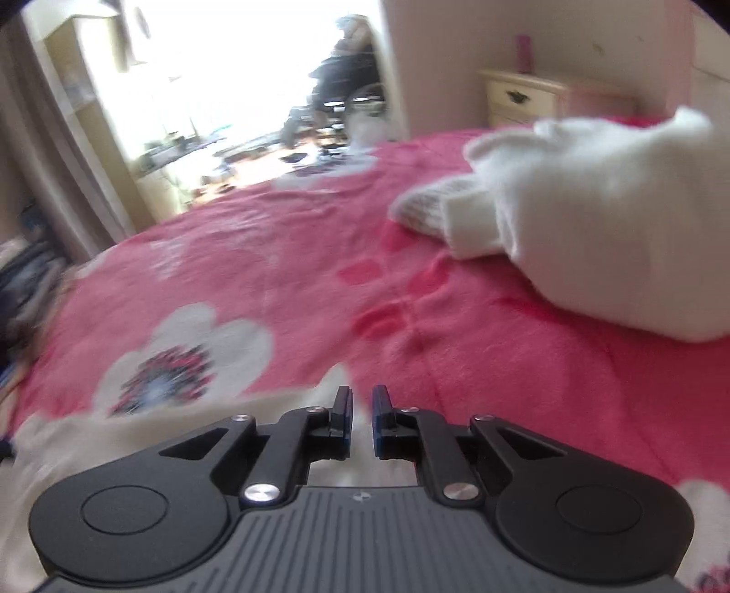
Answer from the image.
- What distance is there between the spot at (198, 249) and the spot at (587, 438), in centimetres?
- Somewhere around 53.0 centimetres.
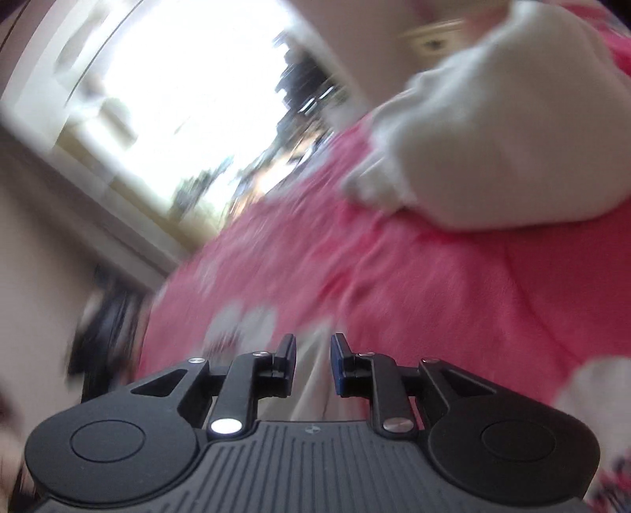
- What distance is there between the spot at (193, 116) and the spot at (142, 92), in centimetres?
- Somewhere around 70.2 centimetres.
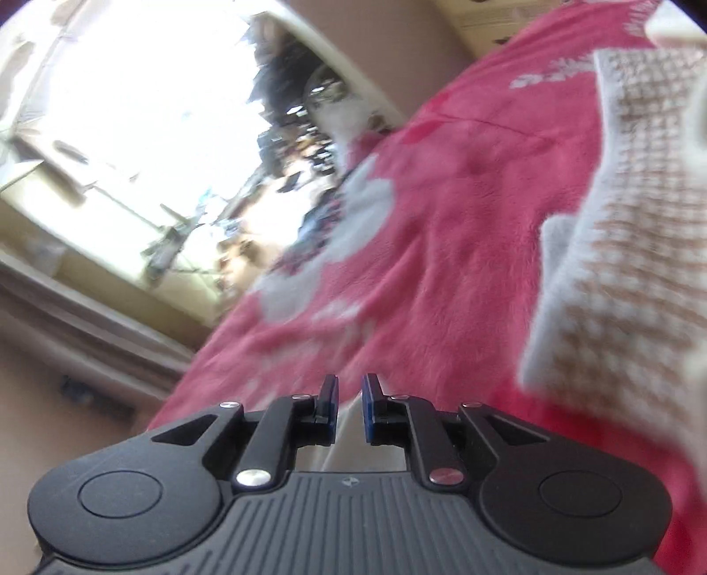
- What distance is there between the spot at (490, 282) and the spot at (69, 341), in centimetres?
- Somewhere around 162.1 centimetres.
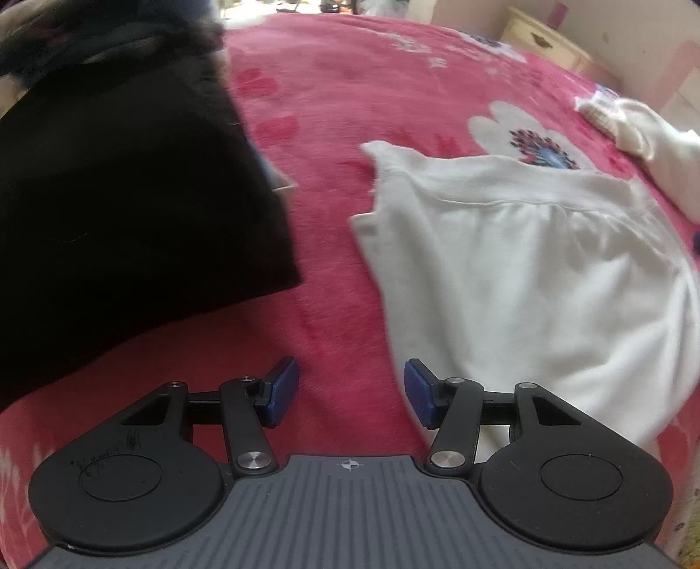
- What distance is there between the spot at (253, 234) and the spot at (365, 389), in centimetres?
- Somewhere around 9.7 centimetres.
